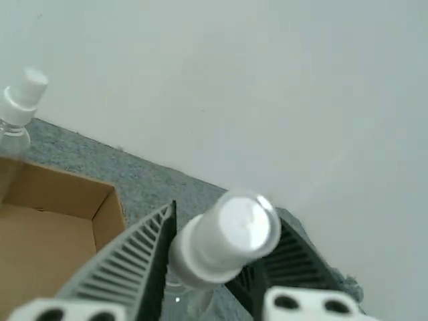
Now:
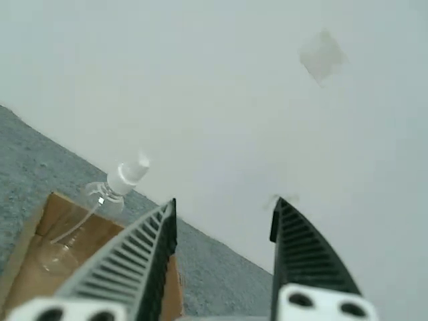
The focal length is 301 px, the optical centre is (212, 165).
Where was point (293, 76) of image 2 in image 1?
out of view
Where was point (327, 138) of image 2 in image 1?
[263, 37]
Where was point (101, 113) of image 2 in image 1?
out of view
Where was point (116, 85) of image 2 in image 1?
out of view
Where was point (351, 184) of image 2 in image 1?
[294, 84]
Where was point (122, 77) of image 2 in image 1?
out of view
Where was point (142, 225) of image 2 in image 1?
on the gripper
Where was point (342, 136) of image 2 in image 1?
[278, 31]
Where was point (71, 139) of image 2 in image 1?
out of view
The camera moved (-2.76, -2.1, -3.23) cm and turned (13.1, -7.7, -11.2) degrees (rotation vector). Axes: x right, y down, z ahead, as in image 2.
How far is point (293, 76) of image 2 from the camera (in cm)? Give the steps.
In image 1: out of view, so can't triangulate
Depth ≈ 50.7 cm
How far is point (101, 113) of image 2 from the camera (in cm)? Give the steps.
In image 1: out of view, so can't triangulate
Depth ≈ 51.0 cm
